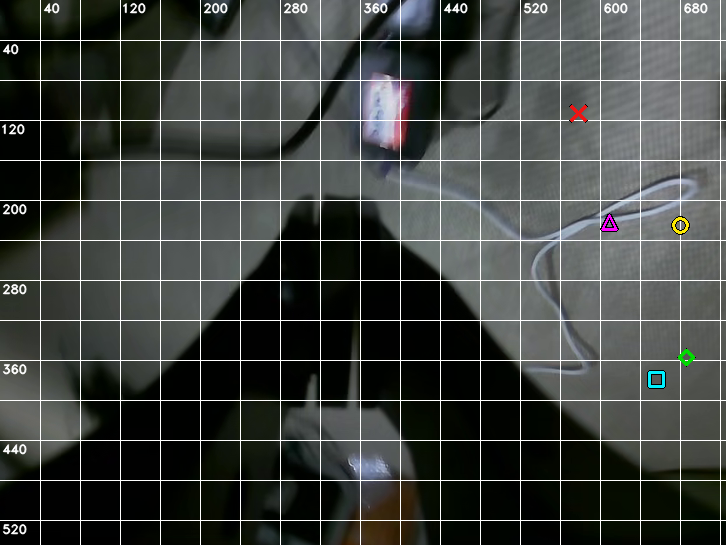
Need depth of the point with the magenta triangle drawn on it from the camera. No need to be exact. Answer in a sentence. It's roughly 649 mm from the lens.
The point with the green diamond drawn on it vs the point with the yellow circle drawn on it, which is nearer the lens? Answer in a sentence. The point with the yellow circle drawn on it is nearer the lens.
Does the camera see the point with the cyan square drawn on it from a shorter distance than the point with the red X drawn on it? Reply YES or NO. NO.
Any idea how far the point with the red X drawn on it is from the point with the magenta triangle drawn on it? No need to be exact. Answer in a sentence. The distance is about 155 mm.
